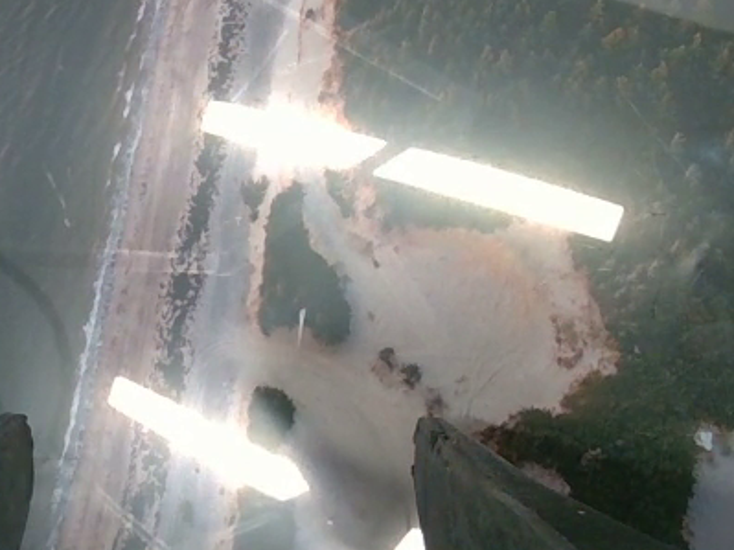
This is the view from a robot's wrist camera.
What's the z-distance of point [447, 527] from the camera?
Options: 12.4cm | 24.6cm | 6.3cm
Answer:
12.4cm
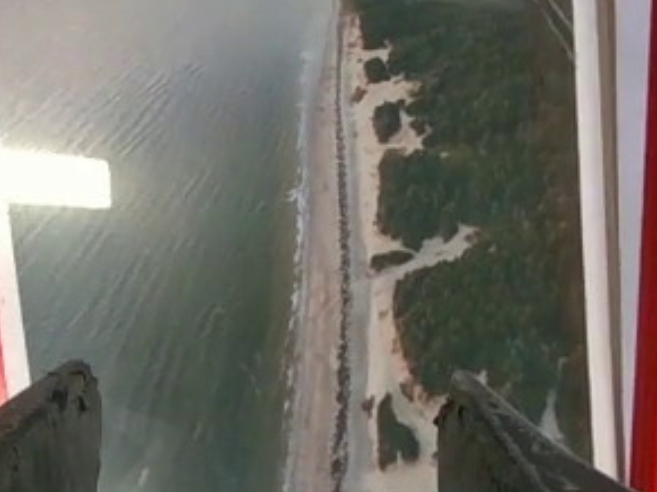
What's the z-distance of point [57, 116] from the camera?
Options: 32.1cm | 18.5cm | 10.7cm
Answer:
32.1cm
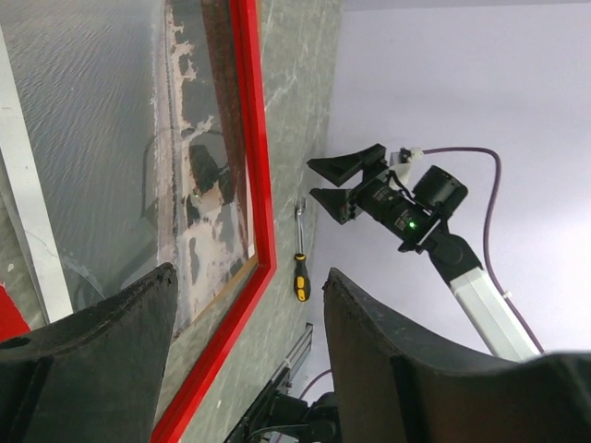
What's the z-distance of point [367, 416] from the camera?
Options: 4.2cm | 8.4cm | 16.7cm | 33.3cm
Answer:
8.4cm
